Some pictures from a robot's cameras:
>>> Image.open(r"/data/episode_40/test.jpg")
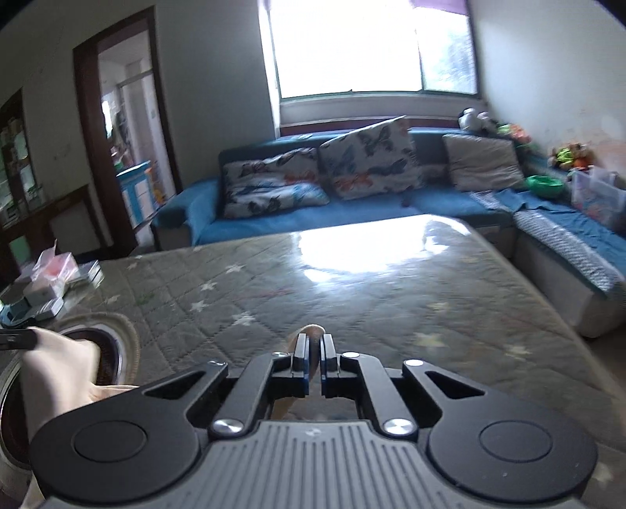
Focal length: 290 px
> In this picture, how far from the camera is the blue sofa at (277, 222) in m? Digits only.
1.5
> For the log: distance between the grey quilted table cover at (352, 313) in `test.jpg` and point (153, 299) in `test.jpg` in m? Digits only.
0.3
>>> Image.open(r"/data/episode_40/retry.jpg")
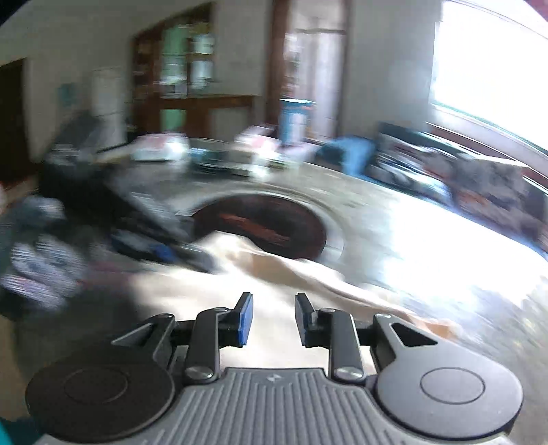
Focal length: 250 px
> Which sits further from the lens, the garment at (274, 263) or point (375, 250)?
point (375, 250)
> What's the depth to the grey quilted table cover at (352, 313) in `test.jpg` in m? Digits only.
0.3
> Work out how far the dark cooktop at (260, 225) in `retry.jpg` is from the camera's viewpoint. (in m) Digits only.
0.4
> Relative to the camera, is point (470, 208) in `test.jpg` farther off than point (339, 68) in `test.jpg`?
No
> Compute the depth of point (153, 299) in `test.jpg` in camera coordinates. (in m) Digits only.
0.4
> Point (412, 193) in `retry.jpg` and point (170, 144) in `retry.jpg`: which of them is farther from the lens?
point (412, 193) in `retry.jpg`
